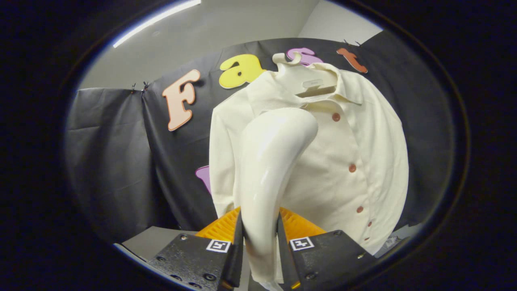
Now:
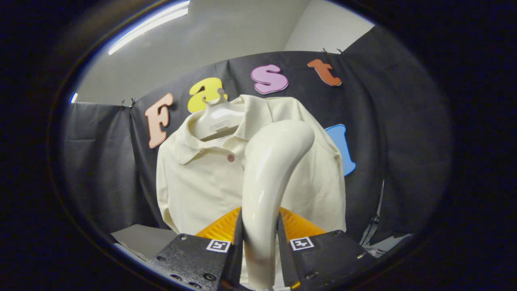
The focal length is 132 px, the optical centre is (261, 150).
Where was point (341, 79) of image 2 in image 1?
[366, 67]
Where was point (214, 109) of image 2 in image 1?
[294, 69]
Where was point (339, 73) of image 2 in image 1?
[364, 63]
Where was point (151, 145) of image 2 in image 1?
[171, 127]
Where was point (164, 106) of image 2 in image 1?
[188, 83]
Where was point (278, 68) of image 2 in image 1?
[312, 52]
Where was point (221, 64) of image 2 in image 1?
[251, 44]
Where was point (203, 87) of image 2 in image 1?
[237, 63]
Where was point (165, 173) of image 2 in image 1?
[234, 142]
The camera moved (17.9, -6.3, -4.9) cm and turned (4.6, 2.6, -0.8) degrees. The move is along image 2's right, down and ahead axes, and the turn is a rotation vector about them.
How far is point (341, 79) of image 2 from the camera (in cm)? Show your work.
Same point in image 1: (366, 67)
Lens distortion: too large to triangulate
Depth by eye ≈ 60.4 cm
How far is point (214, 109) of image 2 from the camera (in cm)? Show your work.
Same point in image 1: (294, 69)
Lens distortion: too large to triangulate
Depth by eye ≈ 29.3 cm
